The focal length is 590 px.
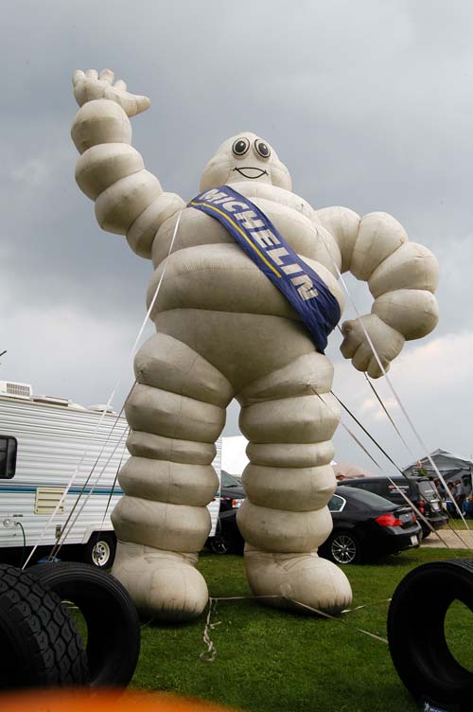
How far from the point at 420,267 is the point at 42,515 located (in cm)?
597

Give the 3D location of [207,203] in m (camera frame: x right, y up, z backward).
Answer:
(-0.24, 1.30, -5.03)

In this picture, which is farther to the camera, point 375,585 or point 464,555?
point 464,555

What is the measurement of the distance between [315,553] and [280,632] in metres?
0.89

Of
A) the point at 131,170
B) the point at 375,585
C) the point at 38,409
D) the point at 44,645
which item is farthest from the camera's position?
the point at 38,409

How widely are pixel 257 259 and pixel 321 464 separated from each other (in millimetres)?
1745

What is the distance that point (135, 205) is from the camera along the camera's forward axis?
538 cm

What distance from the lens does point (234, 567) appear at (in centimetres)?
811

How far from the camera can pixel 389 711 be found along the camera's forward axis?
291 centimetres

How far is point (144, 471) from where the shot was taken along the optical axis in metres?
4.59

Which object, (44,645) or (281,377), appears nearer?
(44,645)

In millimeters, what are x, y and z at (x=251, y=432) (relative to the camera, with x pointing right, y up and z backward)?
(123, -640, -4980)

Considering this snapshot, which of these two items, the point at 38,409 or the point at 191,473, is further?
the point at 38,409

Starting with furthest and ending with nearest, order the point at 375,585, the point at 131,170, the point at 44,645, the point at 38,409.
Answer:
the point at 38,409
the point at 375,585
the point at 131,170
the point at 44,645

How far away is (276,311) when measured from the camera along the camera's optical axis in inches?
188

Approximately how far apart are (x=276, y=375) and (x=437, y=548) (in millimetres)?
7582

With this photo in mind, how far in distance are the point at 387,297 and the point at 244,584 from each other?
3361 mm

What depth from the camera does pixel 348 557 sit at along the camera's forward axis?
29.2ft

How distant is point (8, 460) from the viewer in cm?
734

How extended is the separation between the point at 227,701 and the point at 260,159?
4.43m

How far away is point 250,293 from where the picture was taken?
466 centimetres

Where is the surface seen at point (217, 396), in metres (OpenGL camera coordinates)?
(-0.16, -0.33, -4.85)

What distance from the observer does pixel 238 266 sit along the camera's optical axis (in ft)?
15.2
